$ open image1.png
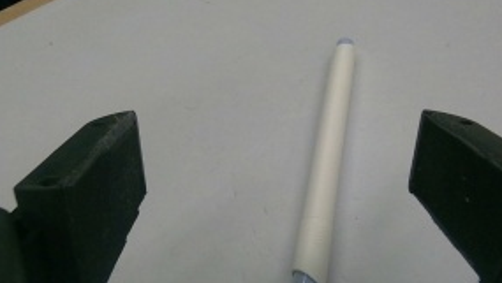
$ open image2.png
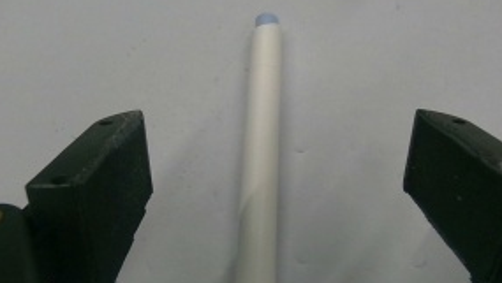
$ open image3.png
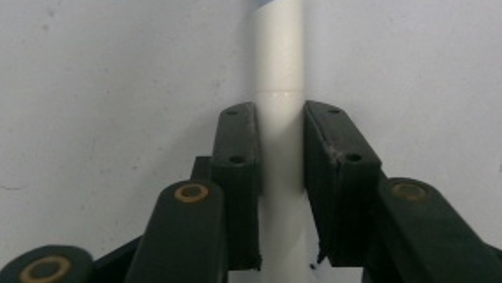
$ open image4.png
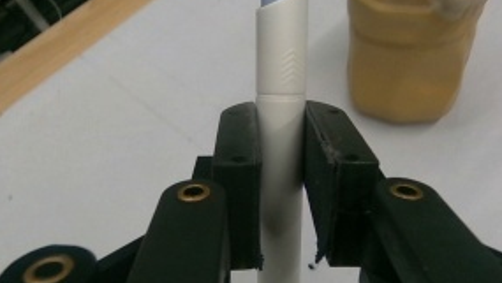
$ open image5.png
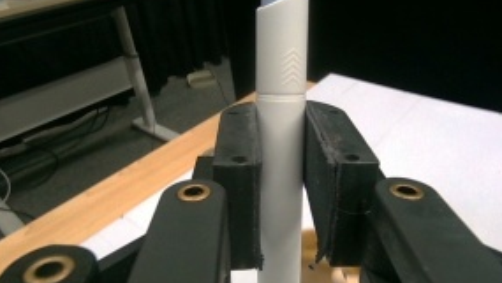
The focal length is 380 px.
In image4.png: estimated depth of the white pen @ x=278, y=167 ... 3.8 inches
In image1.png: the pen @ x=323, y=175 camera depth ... 6.5 inches
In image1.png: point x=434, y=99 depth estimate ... 7.5 inches
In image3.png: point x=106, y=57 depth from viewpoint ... 4.2 inches
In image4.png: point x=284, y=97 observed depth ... 3.7 inches
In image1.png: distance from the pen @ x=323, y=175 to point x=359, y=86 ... 2.6 inches
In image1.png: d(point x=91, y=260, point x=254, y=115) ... 5.5 inches
